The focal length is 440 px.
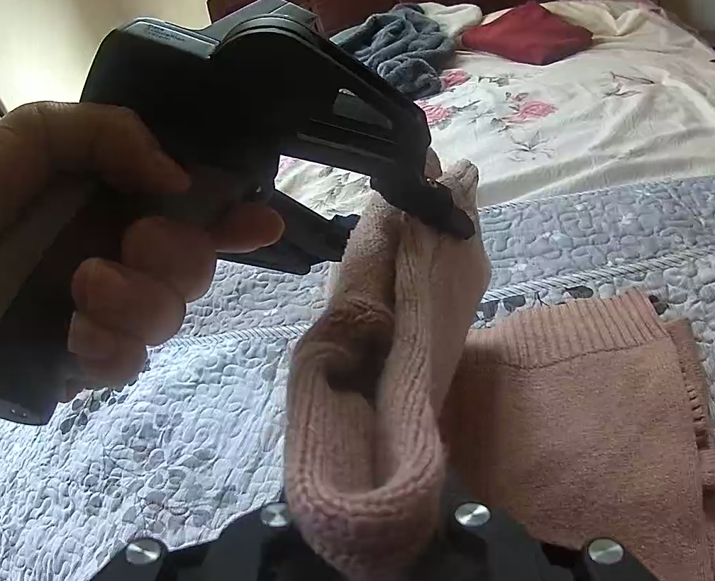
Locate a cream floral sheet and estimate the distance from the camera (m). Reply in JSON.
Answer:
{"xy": [585, 103], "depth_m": 0.664}

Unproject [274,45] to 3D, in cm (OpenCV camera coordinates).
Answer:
(-2.6, -7.7, 12.0)

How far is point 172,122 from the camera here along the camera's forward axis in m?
0.13

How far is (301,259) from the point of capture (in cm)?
22.9

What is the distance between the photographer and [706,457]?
0.604 feet

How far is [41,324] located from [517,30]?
4.195 ft

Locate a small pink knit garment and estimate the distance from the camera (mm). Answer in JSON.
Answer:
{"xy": [578, 416], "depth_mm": 252}

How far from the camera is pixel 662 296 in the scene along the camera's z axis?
0.31 meters

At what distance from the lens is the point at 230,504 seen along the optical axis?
329mm

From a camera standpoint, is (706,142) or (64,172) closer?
(64,172)

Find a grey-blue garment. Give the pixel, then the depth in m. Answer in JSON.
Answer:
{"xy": [399, 47], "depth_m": 1.057}

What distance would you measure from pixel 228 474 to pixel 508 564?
35.3cm

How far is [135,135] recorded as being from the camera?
109mm

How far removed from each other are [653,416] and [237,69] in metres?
0.28

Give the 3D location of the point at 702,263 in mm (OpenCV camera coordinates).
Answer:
(310, -32, 303)

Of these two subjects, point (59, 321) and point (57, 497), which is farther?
point (57, 497)

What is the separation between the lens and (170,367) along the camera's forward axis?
0.51 metres

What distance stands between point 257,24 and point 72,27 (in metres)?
2.13

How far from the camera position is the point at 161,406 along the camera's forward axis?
1.518ft

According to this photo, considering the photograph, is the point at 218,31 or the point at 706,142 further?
the point at 706,142
